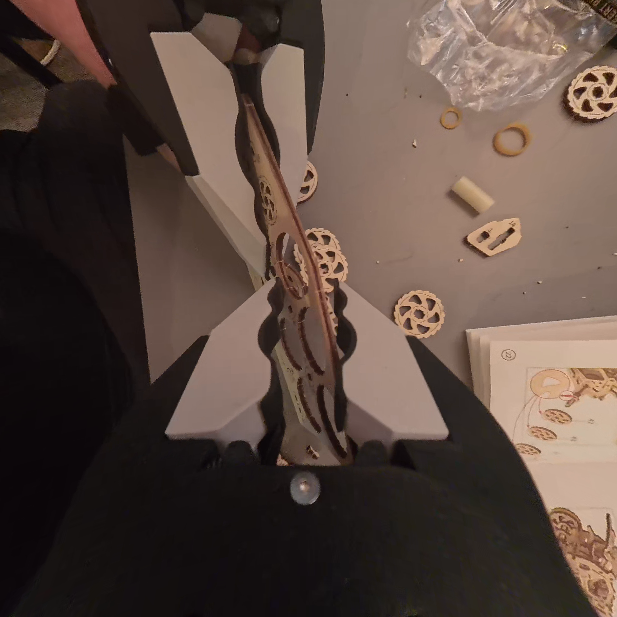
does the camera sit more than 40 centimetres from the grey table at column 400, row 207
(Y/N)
N
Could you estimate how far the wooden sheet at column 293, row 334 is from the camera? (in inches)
5.7 inches
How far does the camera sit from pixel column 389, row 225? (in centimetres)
17.7 centimetres
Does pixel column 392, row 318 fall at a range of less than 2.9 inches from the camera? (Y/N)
N
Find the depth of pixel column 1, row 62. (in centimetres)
100.2 centimetres
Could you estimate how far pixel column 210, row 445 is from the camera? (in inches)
2.4 inches
